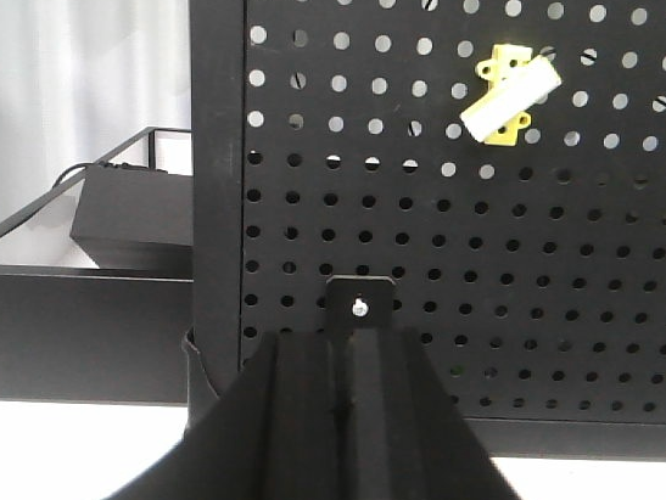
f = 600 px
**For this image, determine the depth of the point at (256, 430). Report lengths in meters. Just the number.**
0.080

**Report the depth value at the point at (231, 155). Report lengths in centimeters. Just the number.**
23.6

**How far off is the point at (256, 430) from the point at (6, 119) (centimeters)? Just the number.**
101.0

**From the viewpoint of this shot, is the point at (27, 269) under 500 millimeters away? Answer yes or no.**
Yes.

